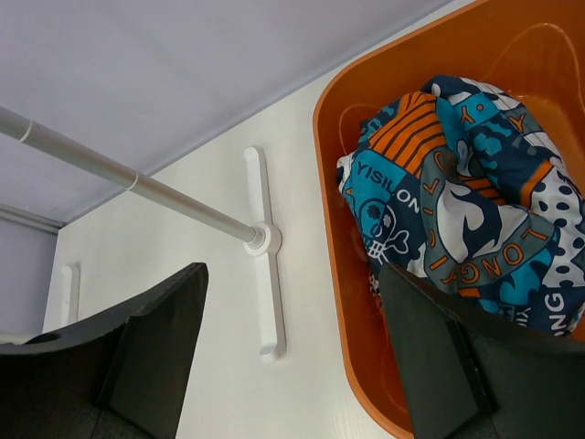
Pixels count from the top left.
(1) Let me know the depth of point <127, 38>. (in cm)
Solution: 56.2
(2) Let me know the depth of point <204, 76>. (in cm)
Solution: 64.8
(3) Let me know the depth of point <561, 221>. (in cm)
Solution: 29.7
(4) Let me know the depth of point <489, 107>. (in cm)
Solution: 32.4
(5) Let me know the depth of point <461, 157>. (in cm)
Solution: 33.4
